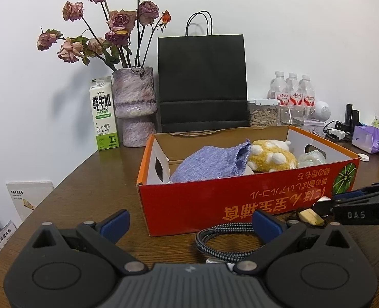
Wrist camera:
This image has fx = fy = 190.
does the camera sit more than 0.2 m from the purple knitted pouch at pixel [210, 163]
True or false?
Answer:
True.
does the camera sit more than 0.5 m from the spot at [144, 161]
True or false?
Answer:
False.
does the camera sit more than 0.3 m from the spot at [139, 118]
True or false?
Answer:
True.
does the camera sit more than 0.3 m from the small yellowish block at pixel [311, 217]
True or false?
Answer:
False.
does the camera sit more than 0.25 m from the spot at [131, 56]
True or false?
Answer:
True.
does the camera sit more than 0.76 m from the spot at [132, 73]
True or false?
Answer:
False.
